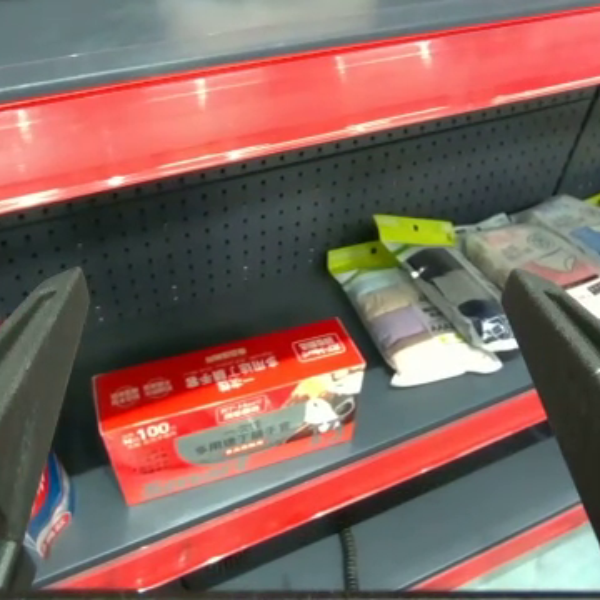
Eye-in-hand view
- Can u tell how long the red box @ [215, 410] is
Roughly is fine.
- 9 inches.
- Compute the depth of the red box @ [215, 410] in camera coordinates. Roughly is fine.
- 19 inches.
